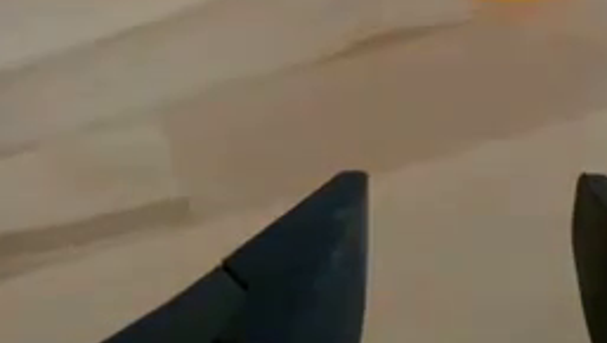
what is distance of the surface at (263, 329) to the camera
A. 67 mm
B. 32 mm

A

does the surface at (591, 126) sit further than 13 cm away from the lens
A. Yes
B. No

A

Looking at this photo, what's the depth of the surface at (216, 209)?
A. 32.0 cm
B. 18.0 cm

A

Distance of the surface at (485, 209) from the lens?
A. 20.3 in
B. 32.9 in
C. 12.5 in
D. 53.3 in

C

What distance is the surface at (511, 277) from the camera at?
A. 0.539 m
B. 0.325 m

B

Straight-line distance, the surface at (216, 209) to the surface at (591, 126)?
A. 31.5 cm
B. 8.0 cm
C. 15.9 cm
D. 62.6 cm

C

